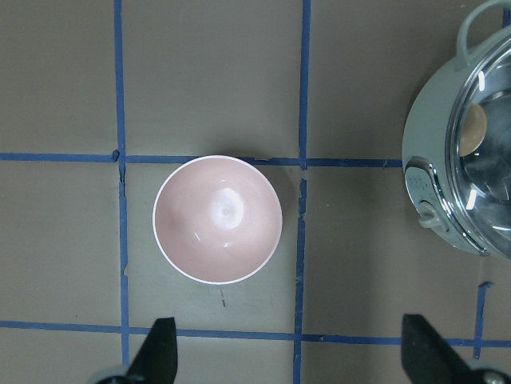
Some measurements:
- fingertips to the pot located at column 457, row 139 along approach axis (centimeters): 19
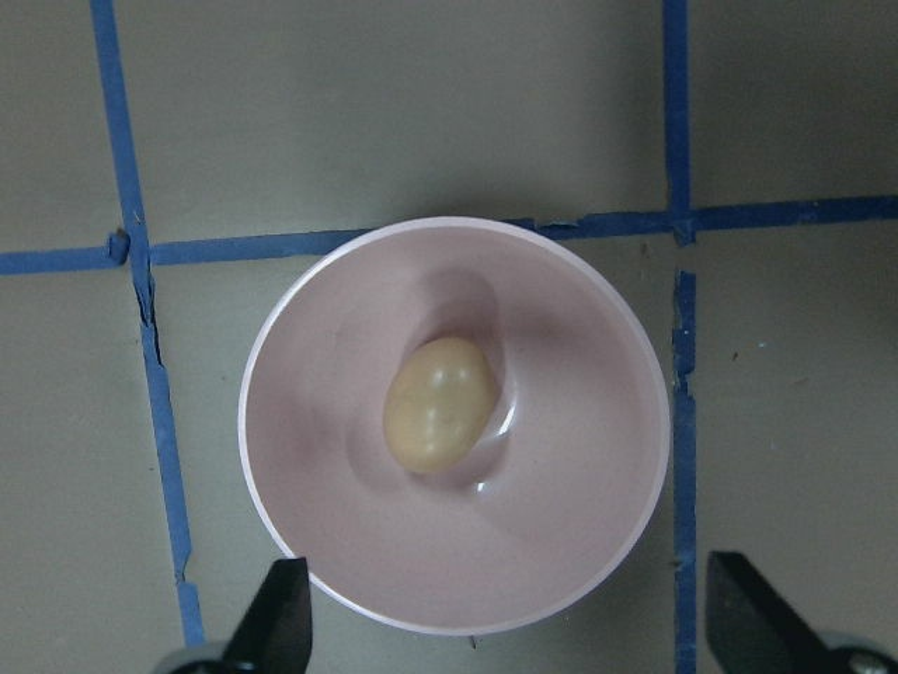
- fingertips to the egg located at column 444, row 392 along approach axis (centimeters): 10
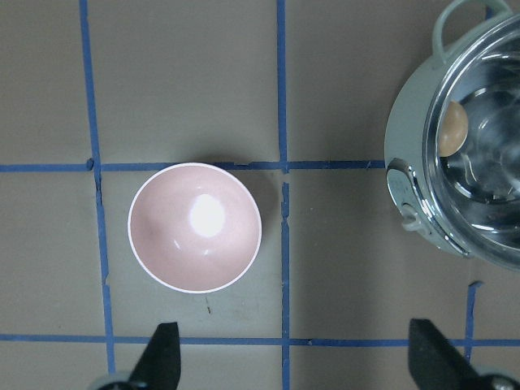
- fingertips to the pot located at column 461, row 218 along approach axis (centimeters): 21
